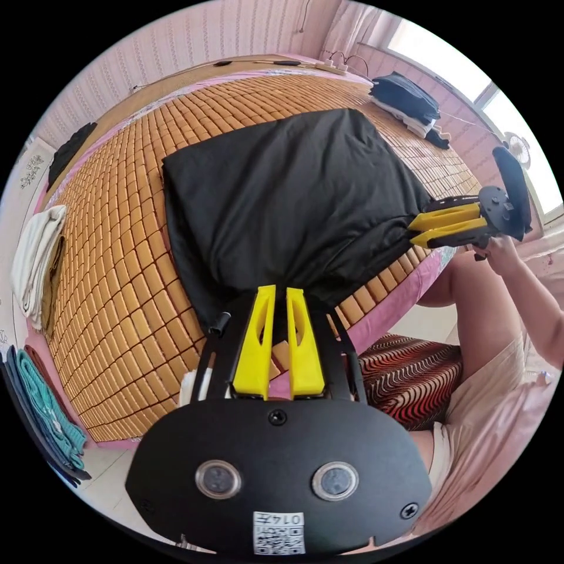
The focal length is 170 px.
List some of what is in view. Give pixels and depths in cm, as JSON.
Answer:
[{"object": "black short sleeve", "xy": [293, 188], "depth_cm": 20.9}]

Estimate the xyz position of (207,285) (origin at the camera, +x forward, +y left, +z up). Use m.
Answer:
(0.181, 0.089, 0.003)

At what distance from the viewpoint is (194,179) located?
0.616 feet

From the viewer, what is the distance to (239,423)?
0.140ft

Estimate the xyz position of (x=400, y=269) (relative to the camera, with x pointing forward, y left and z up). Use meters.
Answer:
(0.212, -0.178, 0.028)

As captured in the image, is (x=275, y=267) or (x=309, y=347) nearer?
(x=309, y=347)

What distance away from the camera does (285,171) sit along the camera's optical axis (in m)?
0.212

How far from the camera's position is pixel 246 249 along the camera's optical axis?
7.56 inches

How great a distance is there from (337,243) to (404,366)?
31.2cm

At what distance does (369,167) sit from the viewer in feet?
0.755

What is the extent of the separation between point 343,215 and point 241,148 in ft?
0.678

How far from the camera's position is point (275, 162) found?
0.213m

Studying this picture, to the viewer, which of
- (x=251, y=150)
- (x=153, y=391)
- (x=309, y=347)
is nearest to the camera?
(x=309, y=347)

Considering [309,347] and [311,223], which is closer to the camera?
[309,347]

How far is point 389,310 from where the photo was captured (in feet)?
0.699

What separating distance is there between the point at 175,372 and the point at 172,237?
17.3cm

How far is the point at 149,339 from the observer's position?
0.557ft

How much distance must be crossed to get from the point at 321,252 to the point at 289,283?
0.057 m
